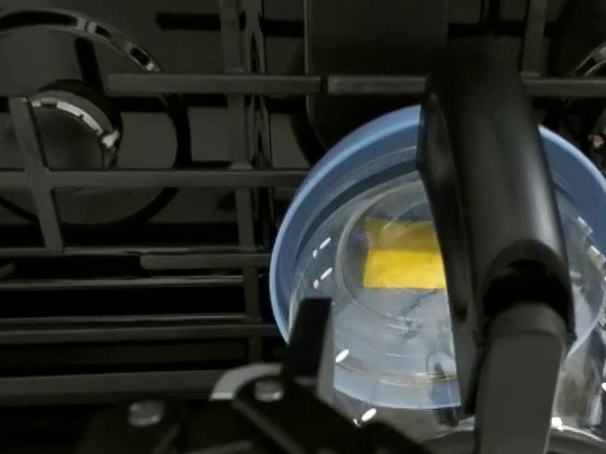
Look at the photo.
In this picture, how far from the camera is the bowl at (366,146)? Around 0.299 m.
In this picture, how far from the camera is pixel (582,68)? Around 0.389 m.
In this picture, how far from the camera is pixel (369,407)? Around 0.348 m.
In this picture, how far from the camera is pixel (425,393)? Around 0.342 m.
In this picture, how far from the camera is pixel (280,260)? Around 0.325 m.
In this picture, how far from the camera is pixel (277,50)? Around 0.362 m.
